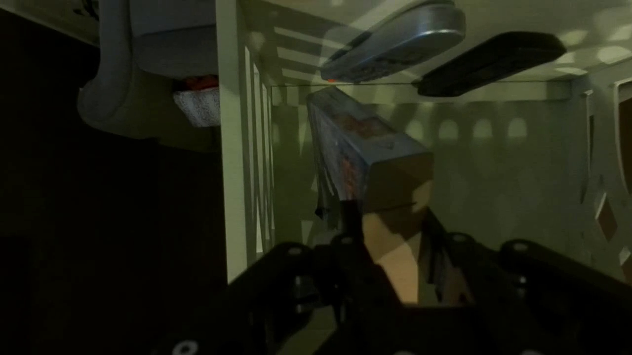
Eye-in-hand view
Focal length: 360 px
**in the picture how much farther away the spot at pixel [50, 330] is than the spot at pixel [522, 252]
(Unit: centimeters)**
154.5 centimeters.

**Tell me if the book at [397, 180] is nearer to the camera than 6 centimeters. Write 1 for yes and 0 for no.**
0

**Length of the straight line joining the spot at pixel [3, 218] and the spot at pixel [253, 97]? (Unit: centimeters)**
180.9 centimeters.

**At what distance from the camera does the spot at pixel [572, 233] appear? (Unit: centimeters)**
45.0 centimeters.

**In this image, is the spot at pixel [431, 270] over 10 centimeters away from the camera? Write 1 for yes and 0 for no.**
1

**Compare the spot at pixel [253, 97] with the spot at pixel [408, 253]: which one is closer to the camera?**
The spot at pixel [408, 253].

**If I drew a straight line from the book at [397, 180] to the spot at pixel [50, 330], how long would it be? (Unit: centimeters)**
209.1 centimeters.

**From where this photo was taken, how far away is the spot at pixel [3, 218]? (Unit: centimeters)**
153.0 centimeters.

